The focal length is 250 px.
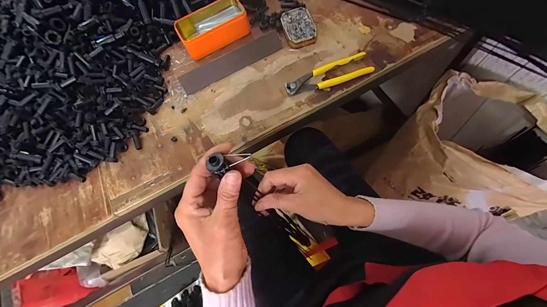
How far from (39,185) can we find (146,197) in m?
0.206

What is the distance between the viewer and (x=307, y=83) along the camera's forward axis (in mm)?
477

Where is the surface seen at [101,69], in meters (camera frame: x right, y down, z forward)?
(-0.338, -0.167, 0.489)

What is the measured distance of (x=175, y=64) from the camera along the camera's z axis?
529 mm

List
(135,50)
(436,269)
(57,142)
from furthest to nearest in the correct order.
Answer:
(135,50) > (57,142) > (436,269)

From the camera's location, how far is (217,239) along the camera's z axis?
9.38 inches

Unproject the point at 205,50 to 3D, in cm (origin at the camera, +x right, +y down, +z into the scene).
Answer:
(-14.3, -21.6, 52.1)

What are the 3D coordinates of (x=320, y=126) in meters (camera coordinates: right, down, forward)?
(0.226, -0.129, 1.197)

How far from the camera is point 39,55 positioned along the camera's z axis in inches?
18.24

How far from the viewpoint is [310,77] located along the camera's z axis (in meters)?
0.466

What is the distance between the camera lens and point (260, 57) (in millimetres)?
512

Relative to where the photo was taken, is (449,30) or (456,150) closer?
(449,30)

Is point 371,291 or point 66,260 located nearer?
point 371,291

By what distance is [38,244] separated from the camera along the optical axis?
41.9 centimetres

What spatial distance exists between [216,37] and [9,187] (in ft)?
1.581

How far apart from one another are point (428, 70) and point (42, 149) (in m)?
0.974

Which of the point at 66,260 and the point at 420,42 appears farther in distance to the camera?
the point at 66,260

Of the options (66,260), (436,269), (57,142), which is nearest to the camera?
(436,269)

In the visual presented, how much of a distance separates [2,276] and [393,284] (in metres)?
0.630

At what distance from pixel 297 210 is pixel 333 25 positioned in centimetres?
40.1

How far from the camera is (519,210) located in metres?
0.604

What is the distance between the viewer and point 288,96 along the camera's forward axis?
1.544 ft

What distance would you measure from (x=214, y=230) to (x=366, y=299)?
1.002 ft
